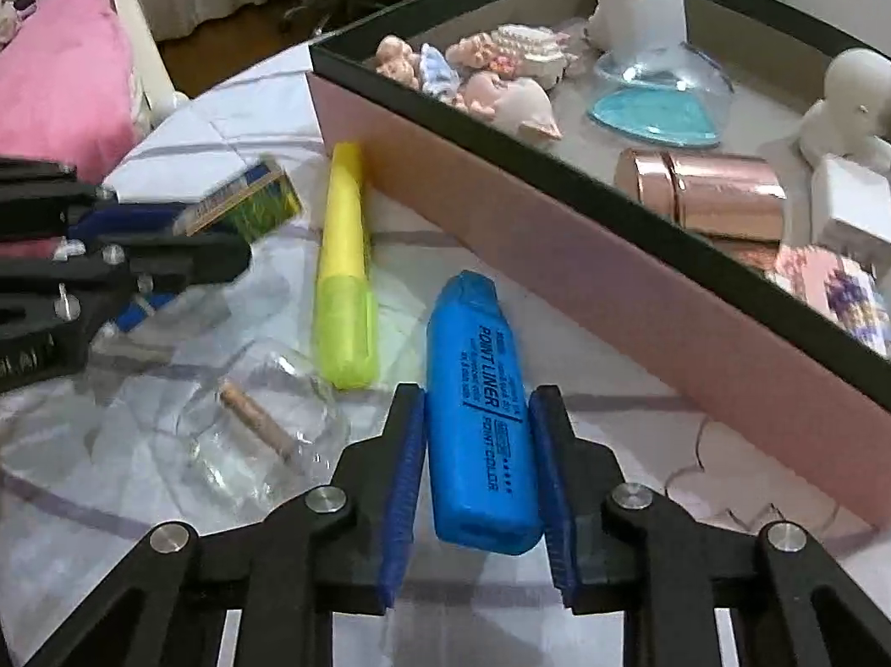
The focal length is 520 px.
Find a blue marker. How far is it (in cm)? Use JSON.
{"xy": [481, 464], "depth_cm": 9.9}
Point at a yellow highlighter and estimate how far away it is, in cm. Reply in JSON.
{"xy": [345, 303], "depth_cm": 15.7}
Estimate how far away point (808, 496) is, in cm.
12.7
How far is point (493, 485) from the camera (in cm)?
9.6
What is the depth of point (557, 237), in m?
0.154
